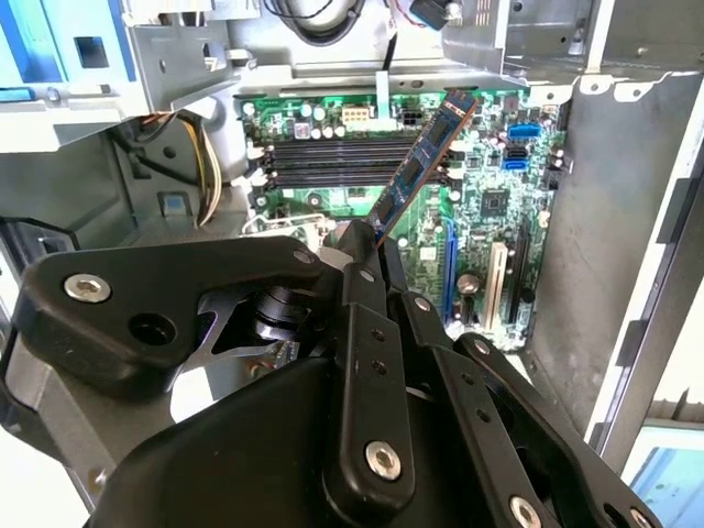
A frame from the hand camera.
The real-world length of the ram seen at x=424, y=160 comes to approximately five centimetres.
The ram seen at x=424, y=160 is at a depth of fourteen centimetres.
